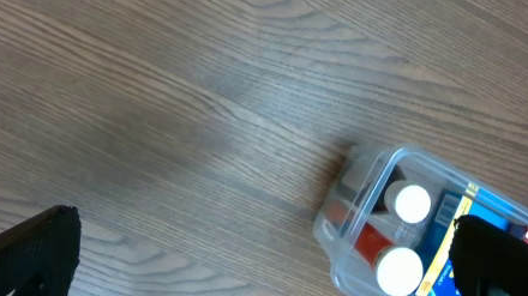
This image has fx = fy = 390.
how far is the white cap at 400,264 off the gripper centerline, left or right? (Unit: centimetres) Maybe 9.6 cm to the right.
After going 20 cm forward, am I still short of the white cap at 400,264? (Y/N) N
